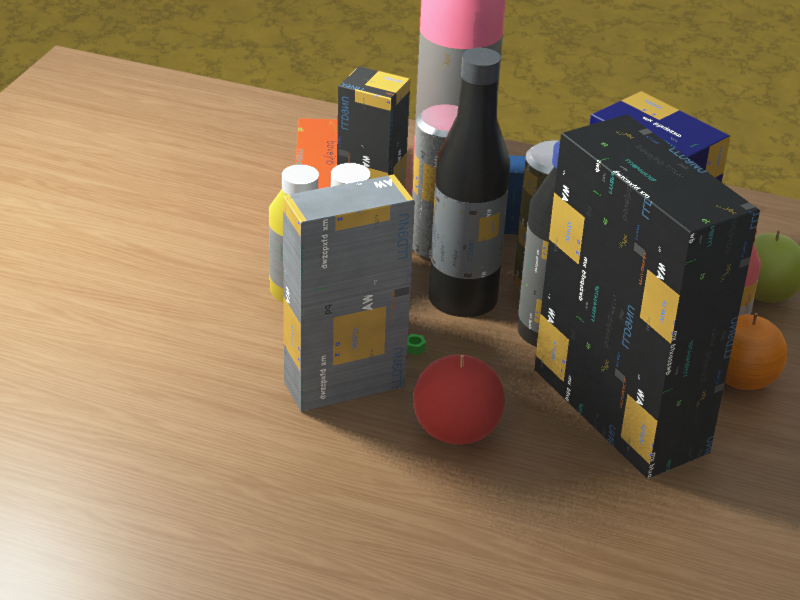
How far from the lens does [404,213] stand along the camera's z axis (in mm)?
1163

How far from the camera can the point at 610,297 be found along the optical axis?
1161 millimetres

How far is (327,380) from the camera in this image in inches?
48.30

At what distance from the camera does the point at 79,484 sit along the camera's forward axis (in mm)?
1160

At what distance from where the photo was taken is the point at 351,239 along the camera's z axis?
1157 millimetres

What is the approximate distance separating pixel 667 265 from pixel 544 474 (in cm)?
19.9

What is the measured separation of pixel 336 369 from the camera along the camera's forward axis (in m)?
1.224

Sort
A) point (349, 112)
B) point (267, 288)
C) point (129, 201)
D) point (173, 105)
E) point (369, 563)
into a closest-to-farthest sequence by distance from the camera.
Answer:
point (369, 563)
point (349, 112)
point (267, 288)
point (129, 201)
point (173, 105)

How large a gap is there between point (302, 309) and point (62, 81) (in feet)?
1.956

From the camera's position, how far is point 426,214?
4.525 feet

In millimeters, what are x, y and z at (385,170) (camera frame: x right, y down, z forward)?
(-12, -106, 1294)

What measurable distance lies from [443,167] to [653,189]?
22.6cm

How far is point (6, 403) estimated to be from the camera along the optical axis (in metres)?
1.230

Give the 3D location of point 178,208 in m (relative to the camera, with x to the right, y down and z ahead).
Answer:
(-0.205, -0.085, 1.462)

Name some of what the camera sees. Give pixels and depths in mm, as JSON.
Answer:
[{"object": "box", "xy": [642, 291], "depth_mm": 1124}, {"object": "bottle", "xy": [470, 196], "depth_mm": 1272}]

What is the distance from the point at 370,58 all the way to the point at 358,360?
203.7 centimetres

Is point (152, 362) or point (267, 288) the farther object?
point (267, 288)

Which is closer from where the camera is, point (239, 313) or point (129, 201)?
point (239, 313)
